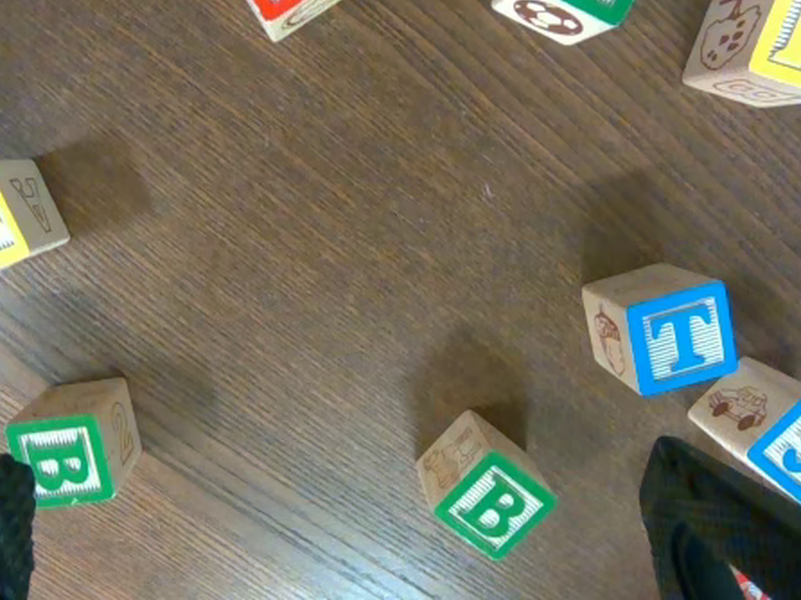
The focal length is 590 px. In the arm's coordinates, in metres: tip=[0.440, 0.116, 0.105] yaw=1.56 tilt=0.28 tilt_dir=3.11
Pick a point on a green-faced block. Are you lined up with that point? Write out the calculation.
Green-faced block: at (489, 494)
Where the gripper would land: (316, 316)
Error right in the picture ~ 0.057 m
Error up in the picture ~ -0.050 m
Picture right, in the arm's axes = (cos(yaw), sin(yaw)) = (cos(1.56), sin(1.56)) = (0.011, 1.000)
Picture up, in the arm's axes = (-sin(yaw), cos(yaw)) = (-1.000, 0.011)
Move = error right * picture right + error up * picture up = 0.057 * (0.011, 1.000) + (-0.050) * (-1.000, 0.011) = (0.051, 0.056) m
Target = tip + move = (0.440, 0.116) + (0.051, 0.056) = (0.491, 0.172) m
Distance to move = sqrt(0.051**2 + 0.056**2) = 0.076 m
Lined up (within 0.02 m)? 0.076 >= 0.02, so no
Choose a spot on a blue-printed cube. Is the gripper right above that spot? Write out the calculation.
Blue-printed cube: at (656, 309)
Where the gripper would land: (316, 316)
Error right in the picture ~ 0.103 m
Error up in the picture ~ 0.011 m
Picture right, in the arm's axes = (cos(yaw), sin(yaw)) = (cos(1.56), sin(1.56)) = (0.011, 1.000)
Picture up, in the arm's axes = (-sin(yaw), cos(yaw)) = (-1.000, 0.011)
Move = error right * picture right + error up * picture up = 0.103 * (0.011, 1.000) + 0.011 * (-1.000, 0.011) = (-0.010, 0.103) m
Target = tip + move = (0.440, 0.116) + (-0.010, 0.103) = (0.430, 0.219) m
Distance to move = sqrt((-0.010)**2 + 0.103**2) = 0.103 m
Lined up (within 0.02 m)? 0.103 >= 0.02, so no
